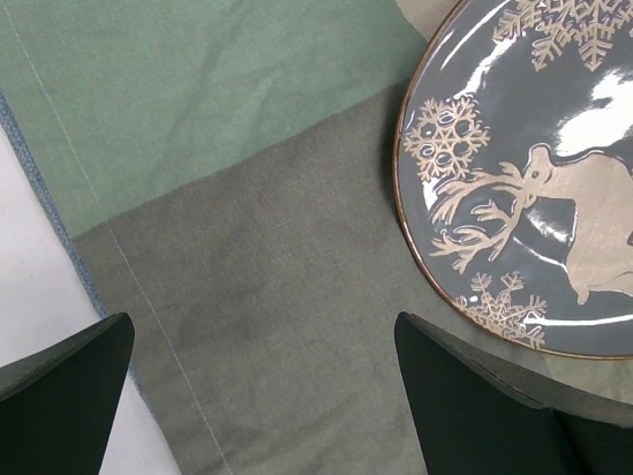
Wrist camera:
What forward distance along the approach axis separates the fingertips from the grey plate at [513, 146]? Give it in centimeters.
About 12.6cm, forward only.

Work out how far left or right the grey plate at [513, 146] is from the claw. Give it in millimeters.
That's 136mm to the right.

